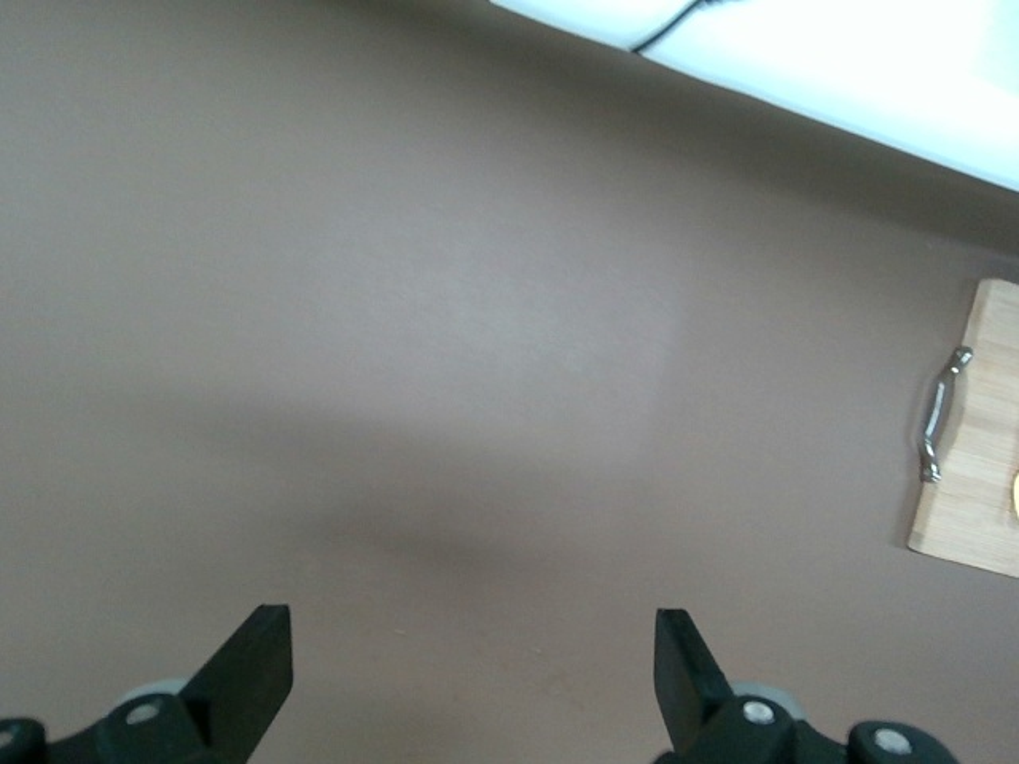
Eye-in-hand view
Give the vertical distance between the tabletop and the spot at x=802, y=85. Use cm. 5.5 centimeters.
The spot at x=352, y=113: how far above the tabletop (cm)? 0.0 centimeters.
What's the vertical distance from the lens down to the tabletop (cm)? 48.5 centimeters.
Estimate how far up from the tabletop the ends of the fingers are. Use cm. 32.4 centimeters.
